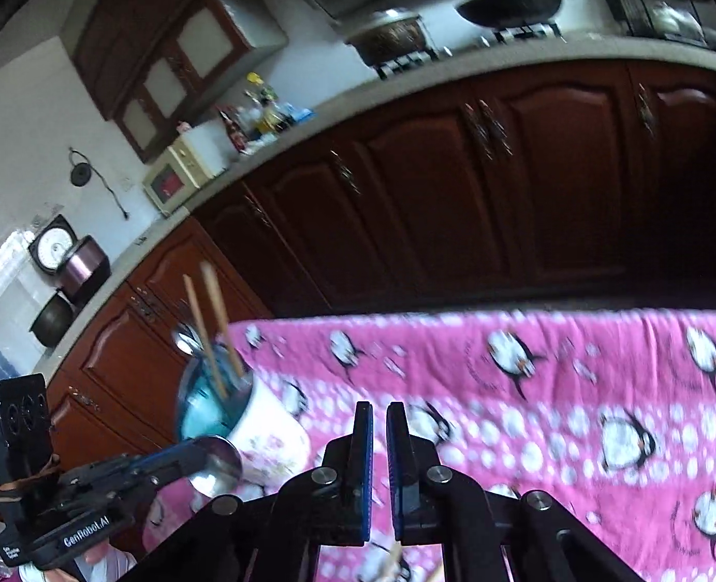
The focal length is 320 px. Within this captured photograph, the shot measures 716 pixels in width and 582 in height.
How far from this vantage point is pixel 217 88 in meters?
1.174

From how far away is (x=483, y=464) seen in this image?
22.9 cm

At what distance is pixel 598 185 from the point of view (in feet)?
1.995

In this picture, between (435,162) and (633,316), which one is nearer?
(633,316)

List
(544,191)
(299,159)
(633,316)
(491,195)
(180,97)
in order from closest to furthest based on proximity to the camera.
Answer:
1. (633,316)
2. (544,191)
3. (491,195)
4. (299,159)
5. (180,97)

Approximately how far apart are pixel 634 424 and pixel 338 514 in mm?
251

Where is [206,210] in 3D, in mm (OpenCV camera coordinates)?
(-628, -351, 1203)

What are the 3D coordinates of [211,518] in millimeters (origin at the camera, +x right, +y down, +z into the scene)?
(-37, 54, 57)

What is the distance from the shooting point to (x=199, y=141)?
1.279 m

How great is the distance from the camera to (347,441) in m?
0.094

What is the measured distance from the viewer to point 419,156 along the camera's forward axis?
2.560 ft

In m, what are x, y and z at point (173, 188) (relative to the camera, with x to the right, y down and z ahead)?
(-0.965, -0.564, 1.419)

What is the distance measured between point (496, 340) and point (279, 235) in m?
1.036

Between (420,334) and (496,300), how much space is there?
2.650 feet

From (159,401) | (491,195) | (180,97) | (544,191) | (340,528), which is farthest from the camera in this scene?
(180,97)

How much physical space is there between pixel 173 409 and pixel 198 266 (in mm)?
607

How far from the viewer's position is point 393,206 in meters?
0.924

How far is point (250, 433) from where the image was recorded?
0.263 m

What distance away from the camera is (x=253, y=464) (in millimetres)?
272

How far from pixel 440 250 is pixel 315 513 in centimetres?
96.1

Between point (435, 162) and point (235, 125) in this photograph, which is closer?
point (435, 162)

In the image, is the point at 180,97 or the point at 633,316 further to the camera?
the point at 180,97

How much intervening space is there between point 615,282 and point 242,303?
151.0 centimetres
